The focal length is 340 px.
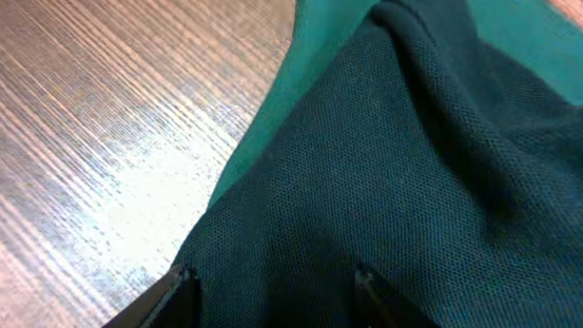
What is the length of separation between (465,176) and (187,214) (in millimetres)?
103

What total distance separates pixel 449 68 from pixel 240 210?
96 mm

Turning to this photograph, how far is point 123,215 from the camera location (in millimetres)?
124

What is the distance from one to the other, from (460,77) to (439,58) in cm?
1.4

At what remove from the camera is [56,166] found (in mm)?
125

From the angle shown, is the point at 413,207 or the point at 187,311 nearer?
the point at 187,311

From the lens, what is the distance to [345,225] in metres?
0.116

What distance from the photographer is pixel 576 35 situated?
0.570 ft

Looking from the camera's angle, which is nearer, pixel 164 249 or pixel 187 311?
pixel 187 311

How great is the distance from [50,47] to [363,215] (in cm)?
14.2

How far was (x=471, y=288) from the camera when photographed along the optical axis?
0.113 m

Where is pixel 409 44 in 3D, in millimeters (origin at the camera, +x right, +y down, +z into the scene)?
(46, -47, 135)

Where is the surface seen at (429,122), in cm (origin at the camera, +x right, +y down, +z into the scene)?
(5.2, -1.6, 13.2)

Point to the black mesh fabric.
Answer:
(412, 182)

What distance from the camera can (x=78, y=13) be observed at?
143 millimetres

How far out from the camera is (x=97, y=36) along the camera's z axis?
0.141 metres

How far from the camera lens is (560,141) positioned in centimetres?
13.0

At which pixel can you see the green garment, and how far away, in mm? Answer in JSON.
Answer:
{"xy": [328, 55], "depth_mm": 149}

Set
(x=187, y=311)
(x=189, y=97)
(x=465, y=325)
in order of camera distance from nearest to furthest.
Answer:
(x=187, y=311)
(x=465, y=325)
(x=189, y=97)
